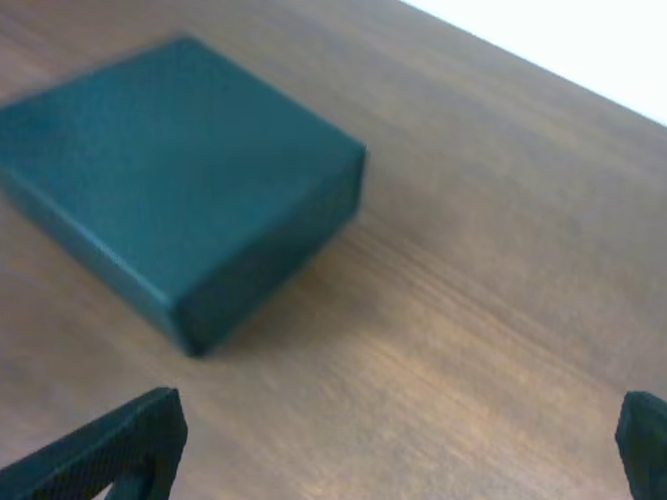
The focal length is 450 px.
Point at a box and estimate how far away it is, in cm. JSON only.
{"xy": [179, 174], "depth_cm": 30.0}
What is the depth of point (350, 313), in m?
0.356
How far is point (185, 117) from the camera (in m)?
0.331
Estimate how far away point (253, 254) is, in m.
0.295
